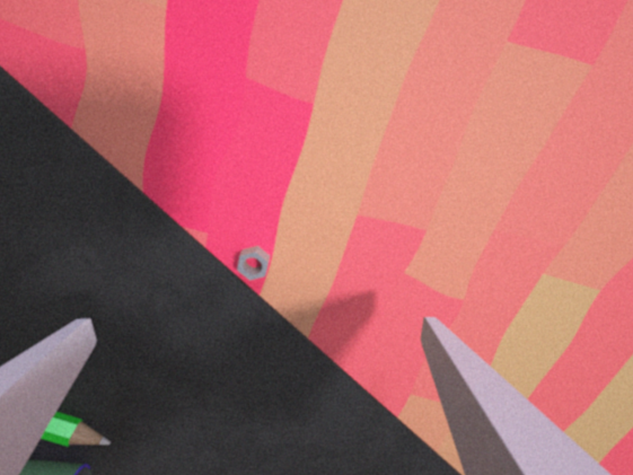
[request] So how far is the spot at (x=275, y=423) from the nut at (x=251, y=270)?
(A) 29.6 centimeters
(B) 14.8 centimeters
(C) 3.7 centimeters
(D) 7.4 centimeters
[reply] D
[request] depth from camera for the nut at (x=251, y=270)
(A) 7.5 centimeters
(B) 12.7 centimeters
(C) 21.5 centimeters
[reply] B
[request] how far away is the spot at (x=170, y=364) from the camera in this shot
(A) 14.6 centimeters
(B) 98.9 centimeters
(C) 52.2 centimeters
(D) 27.6 centimeters
[reply] A
[request] The spot at (x=131, y=473) further away than the spot at (x=88, y=368)?
(A) No
(B) Yes
[reply] B
[request] How far is the spot at (x=579, y=29) from the spot at (x=170, y=364)?
(A) 17.1 centimeters
(B) 27.4 centimeters
[reply] A
[request] Camera-to-spot at (x=447, y=193) range?
(A) 11.8 centimeters
(B) 22.1 centimeters
(C) 6.3 centimeters
[reply] A
